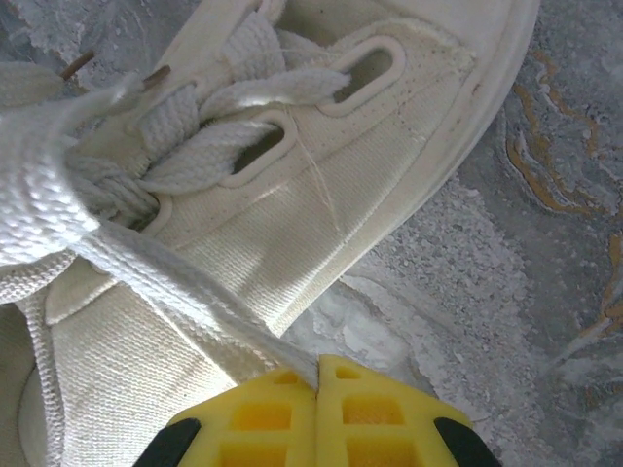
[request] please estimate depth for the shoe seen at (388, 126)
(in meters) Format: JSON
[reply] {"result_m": 0.094}
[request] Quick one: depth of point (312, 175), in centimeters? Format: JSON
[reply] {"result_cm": 9.3}
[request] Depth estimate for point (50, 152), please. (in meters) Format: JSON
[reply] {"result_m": 0.057}
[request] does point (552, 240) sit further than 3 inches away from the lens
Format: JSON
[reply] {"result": true}
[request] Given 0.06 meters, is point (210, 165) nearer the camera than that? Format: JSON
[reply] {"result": false}
